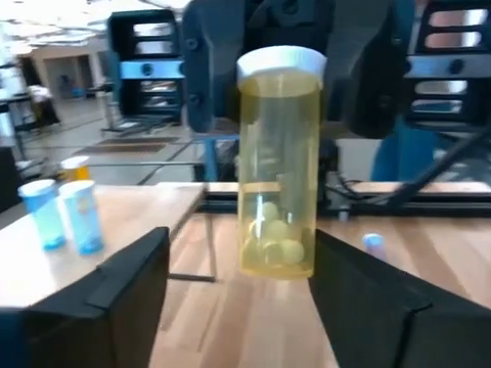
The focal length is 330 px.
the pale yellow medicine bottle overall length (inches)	2.8
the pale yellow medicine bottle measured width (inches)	1.0
